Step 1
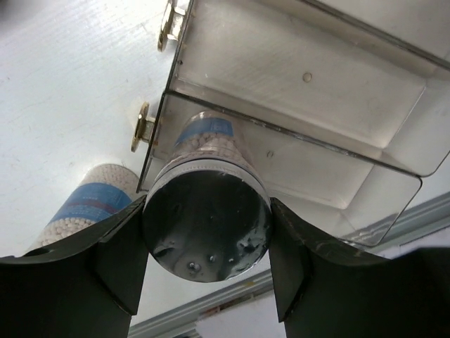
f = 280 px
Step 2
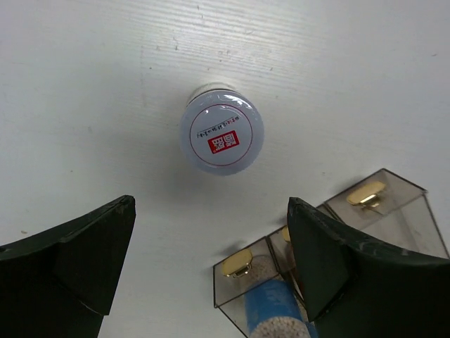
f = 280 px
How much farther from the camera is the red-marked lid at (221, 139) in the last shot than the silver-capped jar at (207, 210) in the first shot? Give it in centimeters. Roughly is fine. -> 7
